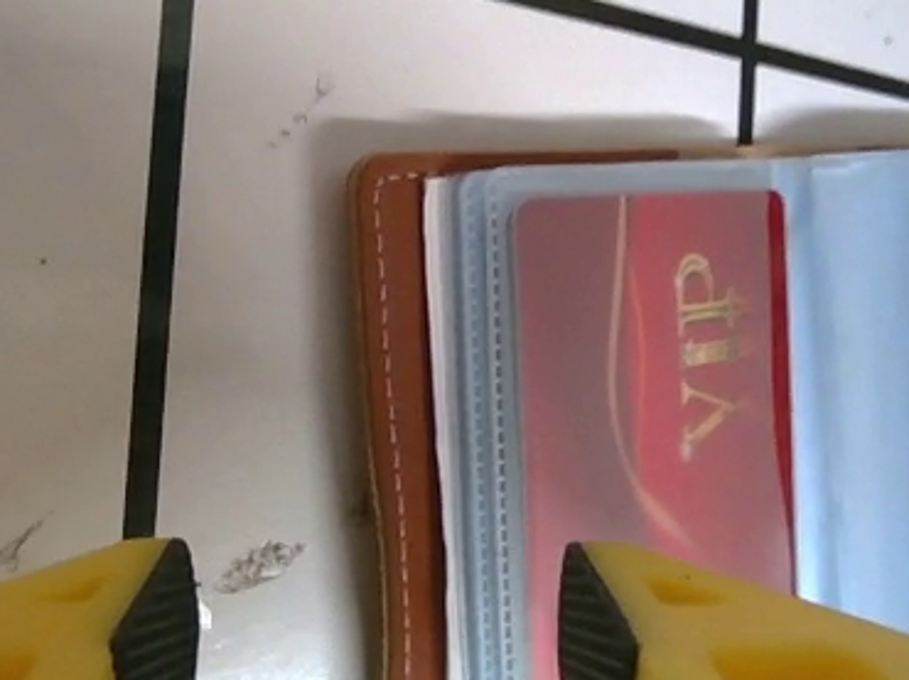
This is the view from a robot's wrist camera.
How much should the end effector move right or left, up or down, and forward or back to get to the red credit card near (x=649, y=298)? Tell me briefly. 3.8 cm to the right, 0.4 cm up and 4.9 cm forward, gripper frame.
